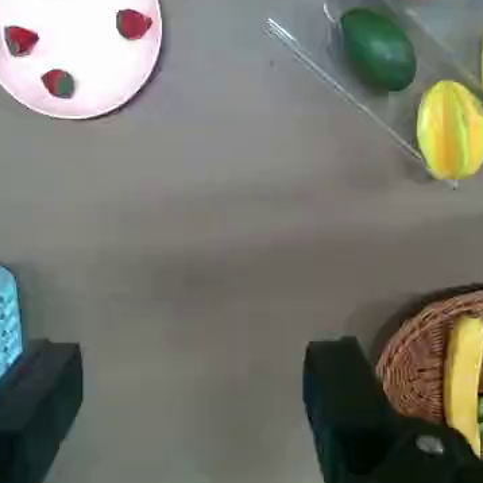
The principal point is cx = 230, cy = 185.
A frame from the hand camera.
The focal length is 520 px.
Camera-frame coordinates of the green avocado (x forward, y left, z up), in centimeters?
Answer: (51.5, -14.9, 13.2)
